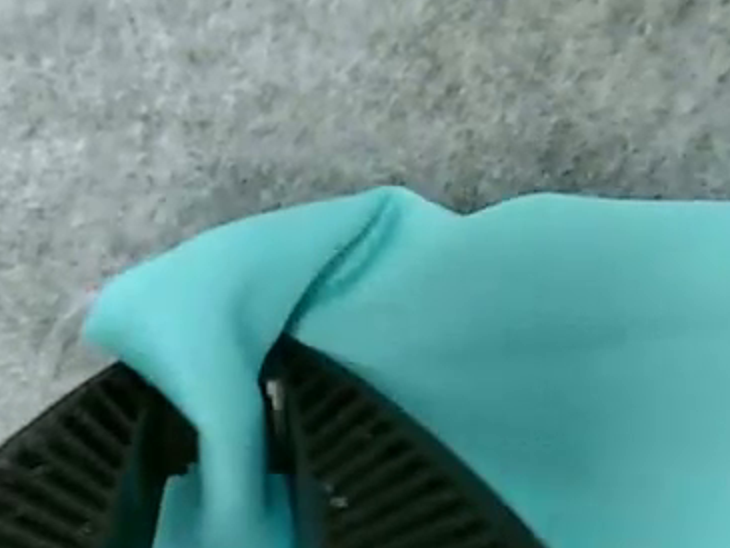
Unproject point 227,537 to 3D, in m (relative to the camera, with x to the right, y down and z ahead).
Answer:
(-0.018, 0.035, 0.121)

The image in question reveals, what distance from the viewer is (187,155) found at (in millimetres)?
111

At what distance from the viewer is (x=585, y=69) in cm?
11.9

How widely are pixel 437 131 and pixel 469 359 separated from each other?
30 millimetres

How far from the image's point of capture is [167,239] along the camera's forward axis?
114 mm

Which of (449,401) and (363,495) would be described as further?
(449,401)

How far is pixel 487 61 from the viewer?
0.115 metres

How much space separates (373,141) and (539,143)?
0.86 inches

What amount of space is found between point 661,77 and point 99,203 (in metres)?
0.074

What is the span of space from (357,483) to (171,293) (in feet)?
0.105

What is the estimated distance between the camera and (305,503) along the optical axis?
95 millimetres

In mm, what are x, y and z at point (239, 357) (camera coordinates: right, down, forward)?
(-16, 10, 113)

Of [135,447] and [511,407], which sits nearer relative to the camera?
[135,447]

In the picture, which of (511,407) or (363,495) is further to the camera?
(511,407)

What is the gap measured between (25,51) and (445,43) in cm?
5.1

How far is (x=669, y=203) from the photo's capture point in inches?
4.63

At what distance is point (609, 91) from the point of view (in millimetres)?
120

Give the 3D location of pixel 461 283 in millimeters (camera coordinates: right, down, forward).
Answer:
(12, 1, 118)

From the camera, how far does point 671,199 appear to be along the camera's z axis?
0.127 m

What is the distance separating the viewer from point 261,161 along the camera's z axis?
113 millimetres
